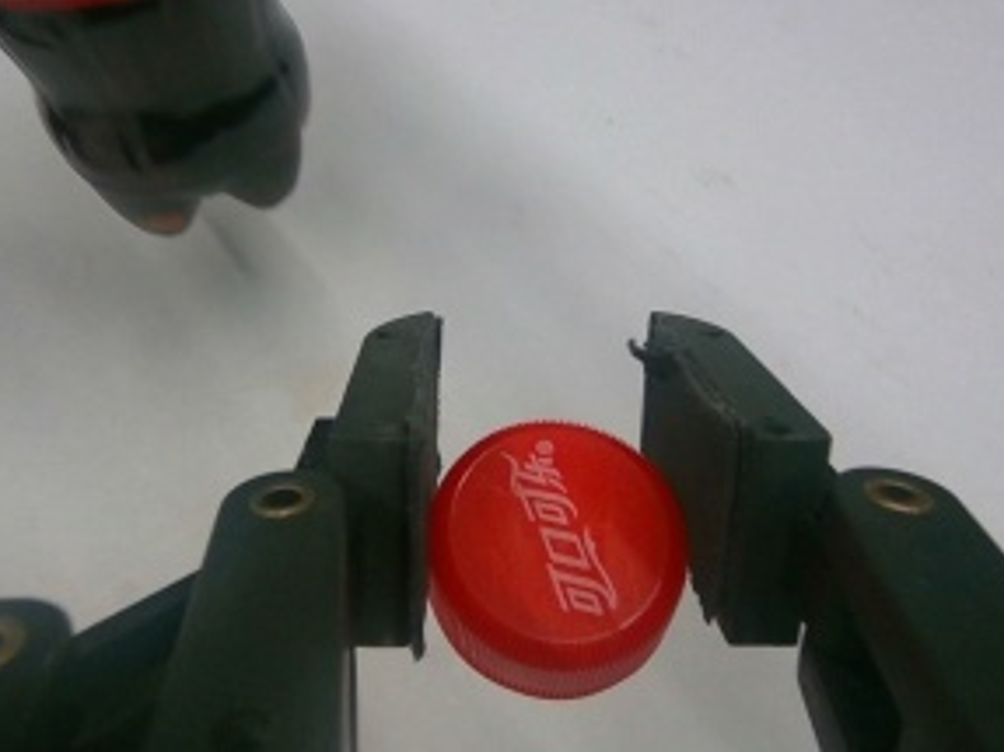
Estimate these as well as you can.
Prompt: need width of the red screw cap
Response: 23 mm

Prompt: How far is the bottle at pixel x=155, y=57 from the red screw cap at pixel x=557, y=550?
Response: 117 mm

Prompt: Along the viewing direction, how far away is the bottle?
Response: 137 mm

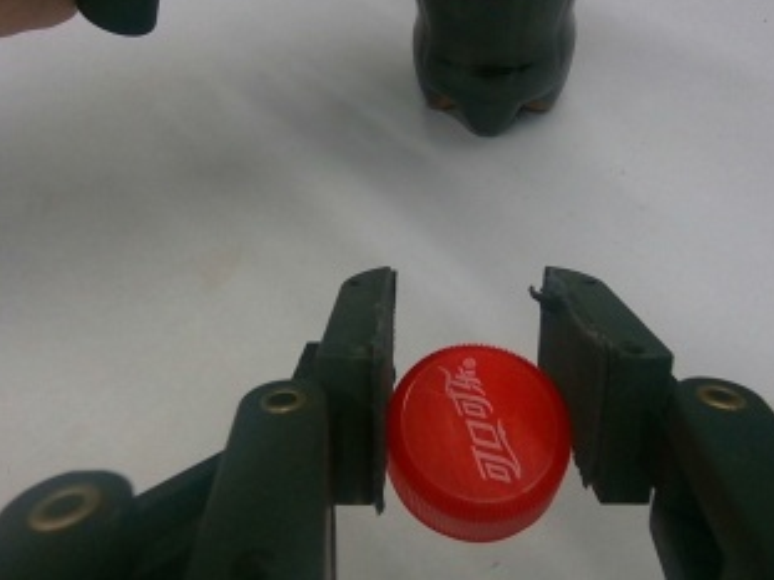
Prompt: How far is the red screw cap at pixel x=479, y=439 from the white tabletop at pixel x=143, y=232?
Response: 186 mm

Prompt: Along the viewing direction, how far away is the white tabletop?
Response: 210 mm

